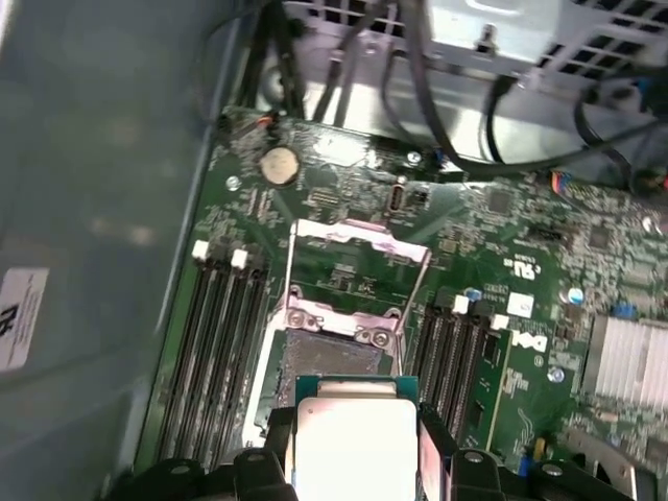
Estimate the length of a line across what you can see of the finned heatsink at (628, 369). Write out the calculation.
True span ≈ 4.1 cm
Opposite edges: (624, 401), (635, 322)
Span in pixels = √((635 − 624)² + (401 − 322)²) = 80 px
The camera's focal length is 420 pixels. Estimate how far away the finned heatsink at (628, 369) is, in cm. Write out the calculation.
Distance from the camera = focal length × true span ÷ span in pixels = 420 × 4.1 ÷ 80 = 21.5 cm
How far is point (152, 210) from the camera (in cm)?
18.4
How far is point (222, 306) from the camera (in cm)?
22.4
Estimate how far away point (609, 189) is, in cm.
22.8
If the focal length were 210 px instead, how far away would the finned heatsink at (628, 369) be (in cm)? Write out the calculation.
Distance from the camera = focal length × true span ÷ span in pixels = 210 × 4.1 ÷ 80 = 10.8 cm
